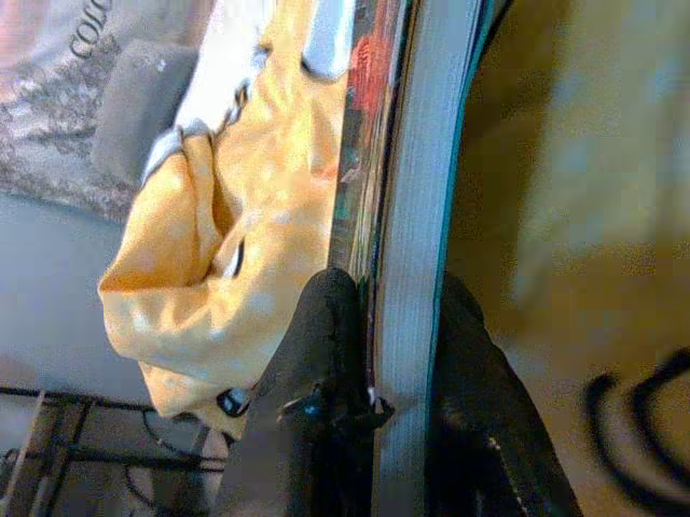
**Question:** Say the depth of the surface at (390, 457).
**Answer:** roughly 64mm

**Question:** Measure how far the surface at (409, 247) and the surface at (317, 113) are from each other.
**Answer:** roughly 189mm

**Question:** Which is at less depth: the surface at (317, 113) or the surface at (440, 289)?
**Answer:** the surface at (440, 289)

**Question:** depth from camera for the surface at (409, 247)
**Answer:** roughly 66mm

